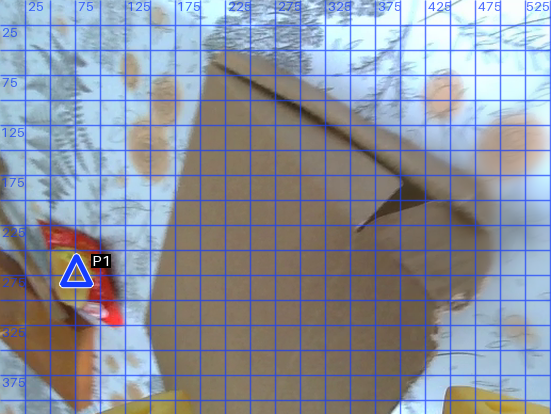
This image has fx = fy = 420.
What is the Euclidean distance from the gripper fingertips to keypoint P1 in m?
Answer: roughly 0.364 m
